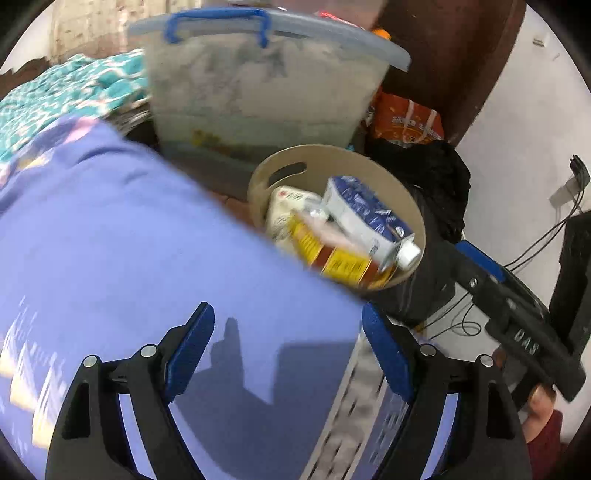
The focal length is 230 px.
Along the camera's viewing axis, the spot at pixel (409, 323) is 0.529 meters out.
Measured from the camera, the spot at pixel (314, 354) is 0.134 meters away.
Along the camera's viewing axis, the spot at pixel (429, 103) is 0.721 meters out.
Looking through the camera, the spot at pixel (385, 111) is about 0.782 meters away.
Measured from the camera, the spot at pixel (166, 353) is 0.069 meters away.
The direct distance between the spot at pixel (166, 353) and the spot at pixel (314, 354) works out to 0.094 meters.
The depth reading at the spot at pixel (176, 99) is 0.298 meters.
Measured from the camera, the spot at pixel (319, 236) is 0.188 meters away.
